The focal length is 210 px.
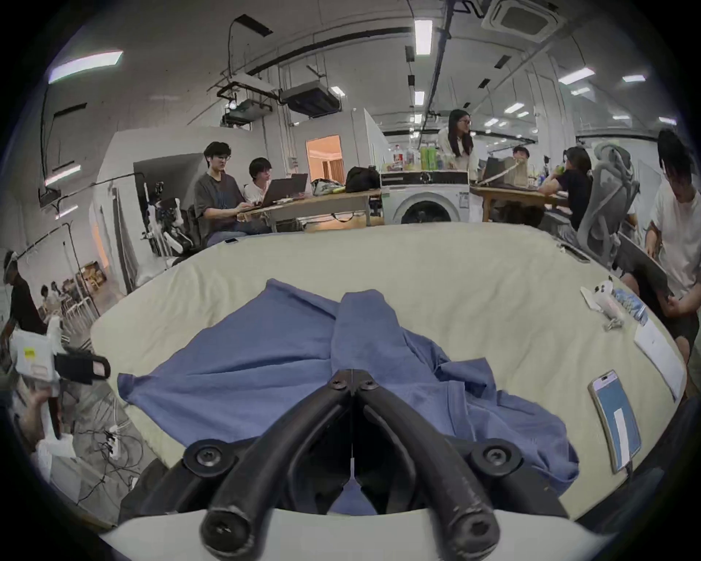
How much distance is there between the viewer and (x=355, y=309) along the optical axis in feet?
1.129

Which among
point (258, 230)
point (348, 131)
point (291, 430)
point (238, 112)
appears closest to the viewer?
point (291, 430)

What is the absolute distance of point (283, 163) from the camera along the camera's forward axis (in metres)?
5.359

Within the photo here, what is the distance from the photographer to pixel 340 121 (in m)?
4.996

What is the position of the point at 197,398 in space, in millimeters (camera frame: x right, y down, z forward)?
(-213, 164, 206)

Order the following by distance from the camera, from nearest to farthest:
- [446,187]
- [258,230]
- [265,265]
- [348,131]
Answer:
[265,265]
[446,187]
[258,230]
[348,131]

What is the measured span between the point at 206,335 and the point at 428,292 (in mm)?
461

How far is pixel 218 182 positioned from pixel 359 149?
5177mm

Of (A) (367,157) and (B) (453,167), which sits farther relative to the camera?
(A) (367,157)

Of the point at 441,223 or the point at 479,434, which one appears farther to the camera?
the point at 441,223

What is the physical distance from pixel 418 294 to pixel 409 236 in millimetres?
467

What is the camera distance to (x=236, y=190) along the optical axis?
1592 millimetres

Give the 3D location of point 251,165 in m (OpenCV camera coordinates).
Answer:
(-0.931, -1.089, 1.623)

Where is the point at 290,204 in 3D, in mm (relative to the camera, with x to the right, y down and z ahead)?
(-375, -475, 1203)

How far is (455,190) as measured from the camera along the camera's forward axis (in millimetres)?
1142

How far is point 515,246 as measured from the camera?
0.579 meters

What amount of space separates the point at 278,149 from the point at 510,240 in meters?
6.516

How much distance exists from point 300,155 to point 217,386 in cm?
694.1

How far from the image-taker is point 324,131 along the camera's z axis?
5.227 meters

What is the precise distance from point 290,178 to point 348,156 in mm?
5086

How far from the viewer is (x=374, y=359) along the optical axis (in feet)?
0.807

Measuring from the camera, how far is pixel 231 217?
151.3 centimetres
